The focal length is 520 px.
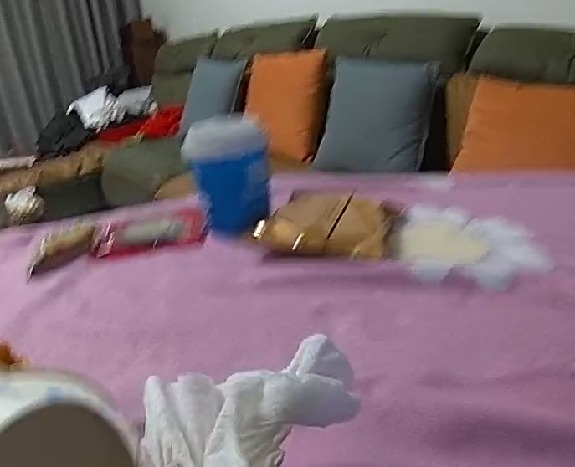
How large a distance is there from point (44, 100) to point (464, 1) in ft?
10.603

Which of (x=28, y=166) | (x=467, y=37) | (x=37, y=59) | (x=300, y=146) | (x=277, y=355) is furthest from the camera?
(x=37, y=59)

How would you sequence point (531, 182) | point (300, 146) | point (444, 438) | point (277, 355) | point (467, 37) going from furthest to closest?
point (300, 146) → point (467, 37) → point (531, 182) → point (277, 355) → point (444, 438)

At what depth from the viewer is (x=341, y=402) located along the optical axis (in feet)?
0.434

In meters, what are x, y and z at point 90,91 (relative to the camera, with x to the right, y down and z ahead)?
(-1.480, -1.200, 3.776)

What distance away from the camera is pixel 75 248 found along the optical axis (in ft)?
1.211

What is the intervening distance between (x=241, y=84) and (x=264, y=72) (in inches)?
8.17

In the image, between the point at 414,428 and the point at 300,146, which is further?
the point at 300,146

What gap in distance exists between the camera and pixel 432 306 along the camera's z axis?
25.7 cm

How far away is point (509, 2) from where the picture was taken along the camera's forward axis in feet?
5.262

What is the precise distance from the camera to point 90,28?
12.455 ft

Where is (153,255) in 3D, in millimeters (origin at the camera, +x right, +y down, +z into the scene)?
(-93, 14, 355)

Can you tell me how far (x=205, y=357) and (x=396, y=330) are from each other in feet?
0.301

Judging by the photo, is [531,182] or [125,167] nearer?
[531,182]

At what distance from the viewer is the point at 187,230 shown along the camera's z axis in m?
0.385

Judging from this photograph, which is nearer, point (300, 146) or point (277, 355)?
point (277, 355)

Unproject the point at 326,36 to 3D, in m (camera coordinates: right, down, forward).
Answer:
(0.197, -0.934, 2.283)

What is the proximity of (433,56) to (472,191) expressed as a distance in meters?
1.516

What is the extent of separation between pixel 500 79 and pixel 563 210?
1.364m

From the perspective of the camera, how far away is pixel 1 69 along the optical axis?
136.55 inches

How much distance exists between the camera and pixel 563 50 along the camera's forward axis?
138.3 centimetres

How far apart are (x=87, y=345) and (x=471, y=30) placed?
184.5cm

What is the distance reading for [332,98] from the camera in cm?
202.7
